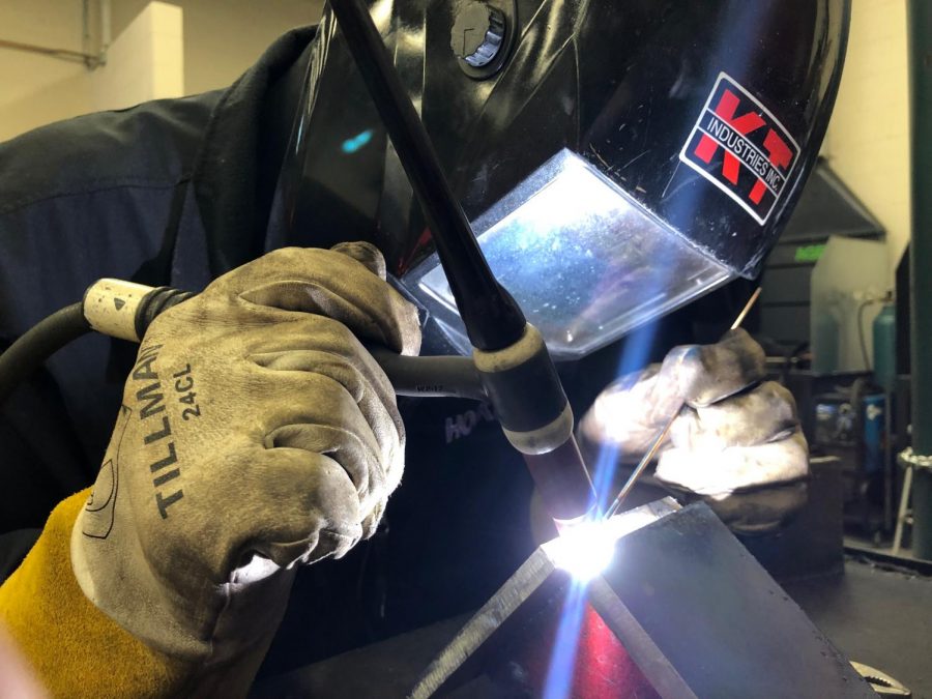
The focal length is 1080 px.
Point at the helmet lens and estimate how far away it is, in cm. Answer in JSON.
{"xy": [577, 261], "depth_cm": 52.4}
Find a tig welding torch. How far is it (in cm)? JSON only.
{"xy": [460, 378], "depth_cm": 40.6}
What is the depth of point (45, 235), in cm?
54.4
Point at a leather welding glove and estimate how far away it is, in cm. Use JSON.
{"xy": [710, 431], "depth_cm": 62.3}
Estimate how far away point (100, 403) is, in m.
0.544
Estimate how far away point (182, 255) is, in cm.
54.9
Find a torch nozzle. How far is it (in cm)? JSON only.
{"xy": [563, 483], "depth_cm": 41.9}
